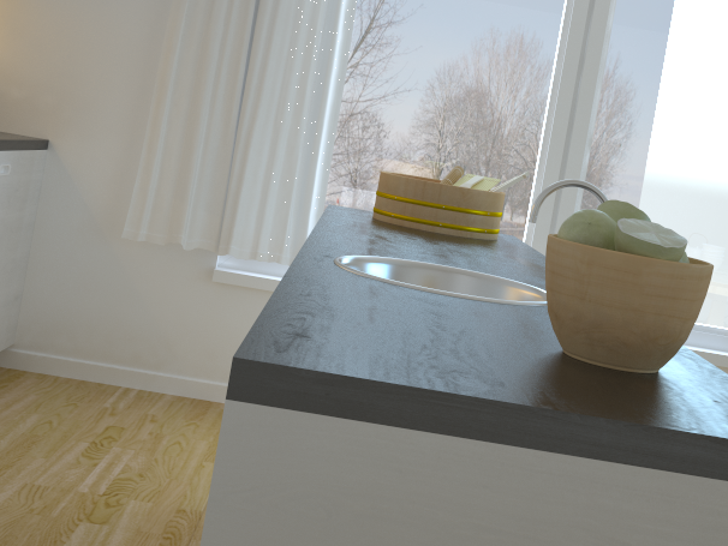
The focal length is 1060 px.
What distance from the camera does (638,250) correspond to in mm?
1225

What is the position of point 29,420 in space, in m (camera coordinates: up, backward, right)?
(-0.51, -3.86, -1.17)

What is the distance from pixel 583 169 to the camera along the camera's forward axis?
4.47m

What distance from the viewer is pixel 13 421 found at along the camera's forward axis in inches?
150

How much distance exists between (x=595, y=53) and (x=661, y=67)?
30 cm

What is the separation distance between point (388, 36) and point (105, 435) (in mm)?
1939

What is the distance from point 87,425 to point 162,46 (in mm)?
1507

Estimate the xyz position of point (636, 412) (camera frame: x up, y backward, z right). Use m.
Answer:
(-0.14, -1.06, 0.27)

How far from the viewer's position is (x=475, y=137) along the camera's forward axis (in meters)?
4.47

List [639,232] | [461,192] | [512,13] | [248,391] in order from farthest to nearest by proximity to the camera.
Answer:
1. [512,13]
2. [461,192]
3. [639,232]
4. [248,391]

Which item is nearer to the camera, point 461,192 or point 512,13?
point 461,192

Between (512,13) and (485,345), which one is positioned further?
(512,13)

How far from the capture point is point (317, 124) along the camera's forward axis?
14.1 ft

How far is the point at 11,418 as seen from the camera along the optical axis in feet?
12.7

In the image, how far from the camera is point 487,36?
14.5ft

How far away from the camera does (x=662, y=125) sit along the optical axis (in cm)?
446

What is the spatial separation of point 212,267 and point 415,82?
1.15m

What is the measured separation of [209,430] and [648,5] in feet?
8.19

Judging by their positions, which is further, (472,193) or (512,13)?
(512,13)

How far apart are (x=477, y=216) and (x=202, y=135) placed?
1671mm

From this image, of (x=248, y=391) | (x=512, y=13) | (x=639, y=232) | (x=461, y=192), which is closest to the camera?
(x=248, y=391)

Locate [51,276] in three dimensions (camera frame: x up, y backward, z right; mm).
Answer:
(-9, -4456, -1283)

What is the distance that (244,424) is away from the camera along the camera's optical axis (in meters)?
1.01
